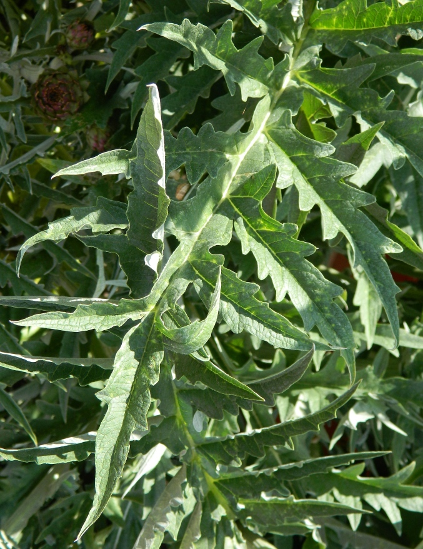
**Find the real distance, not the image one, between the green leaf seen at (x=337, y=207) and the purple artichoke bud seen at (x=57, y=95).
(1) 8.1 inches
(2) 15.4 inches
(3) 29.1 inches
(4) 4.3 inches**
(2)

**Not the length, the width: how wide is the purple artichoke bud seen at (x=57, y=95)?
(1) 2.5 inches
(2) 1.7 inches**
(1)

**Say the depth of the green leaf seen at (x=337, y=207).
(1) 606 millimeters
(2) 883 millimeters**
(2)

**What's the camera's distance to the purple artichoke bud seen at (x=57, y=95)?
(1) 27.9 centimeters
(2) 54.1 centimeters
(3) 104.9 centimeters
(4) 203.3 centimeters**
(3)

